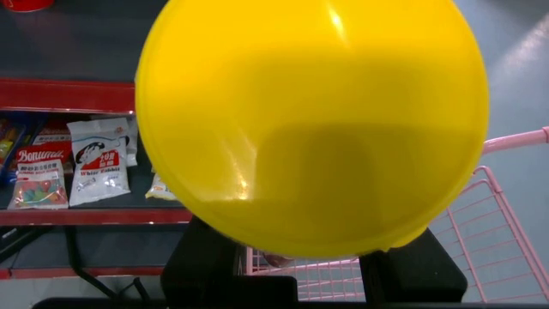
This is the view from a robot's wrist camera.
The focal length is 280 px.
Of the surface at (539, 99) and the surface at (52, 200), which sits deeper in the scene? surface at (539, 99)
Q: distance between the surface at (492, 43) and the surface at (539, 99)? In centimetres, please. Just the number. 58.2
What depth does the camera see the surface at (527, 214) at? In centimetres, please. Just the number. 135.1
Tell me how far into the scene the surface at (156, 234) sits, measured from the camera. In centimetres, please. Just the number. 102.8
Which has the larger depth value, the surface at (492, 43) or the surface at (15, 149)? surface at (492, 43)
